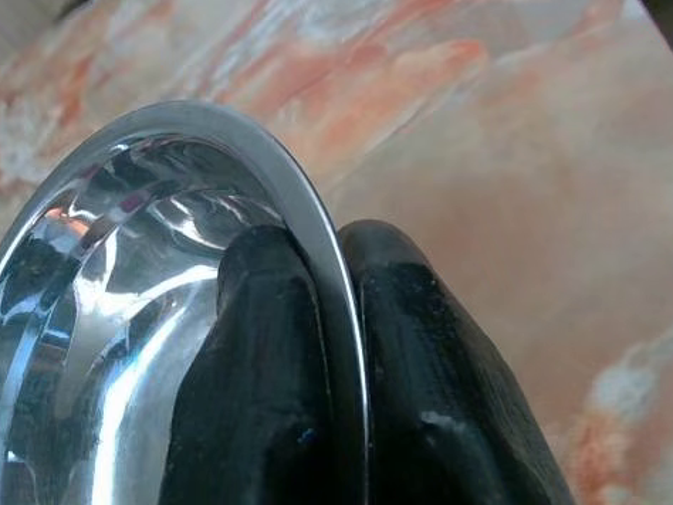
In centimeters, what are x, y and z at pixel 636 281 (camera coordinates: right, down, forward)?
(7.2, 0.7, 14.3)

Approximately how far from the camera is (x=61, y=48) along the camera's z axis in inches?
22.81

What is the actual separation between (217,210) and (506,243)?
8.3 centimetres

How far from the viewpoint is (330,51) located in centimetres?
28.4

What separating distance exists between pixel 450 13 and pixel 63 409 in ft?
0.710

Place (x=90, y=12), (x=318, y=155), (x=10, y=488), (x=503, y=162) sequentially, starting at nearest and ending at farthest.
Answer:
(x=10, y=488), (x=503, y=162), (x=318, y=155), (x=90, y=12)

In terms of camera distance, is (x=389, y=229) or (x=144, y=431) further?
(x=144, y=431)

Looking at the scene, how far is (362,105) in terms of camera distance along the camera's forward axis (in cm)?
24.2

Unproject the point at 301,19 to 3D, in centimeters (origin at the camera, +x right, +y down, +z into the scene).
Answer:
(-2.0, -13.2, 32.1)

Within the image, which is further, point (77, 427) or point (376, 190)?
point (376, 190)

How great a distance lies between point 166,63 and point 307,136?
0.198 meters

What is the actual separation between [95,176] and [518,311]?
0.116 metres

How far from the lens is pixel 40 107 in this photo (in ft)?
1.636

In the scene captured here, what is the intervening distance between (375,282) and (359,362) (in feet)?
0.038

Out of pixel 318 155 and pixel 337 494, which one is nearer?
pixel 337 494

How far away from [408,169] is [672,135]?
80 mm

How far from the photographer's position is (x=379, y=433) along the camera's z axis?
0.063 m

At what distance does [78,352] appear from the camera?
0.543ft

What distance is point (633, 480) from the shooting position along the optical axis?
0.390ft

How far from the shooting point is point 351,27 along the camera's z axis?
287 mm

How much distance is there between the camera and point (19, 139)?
473 millimetres

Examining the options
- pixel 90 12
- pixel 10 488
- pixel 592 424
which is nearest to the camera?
pixel 592 424

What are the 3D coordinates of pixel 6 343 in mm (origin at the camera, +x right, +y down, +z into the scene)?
(-97, 27, 159)
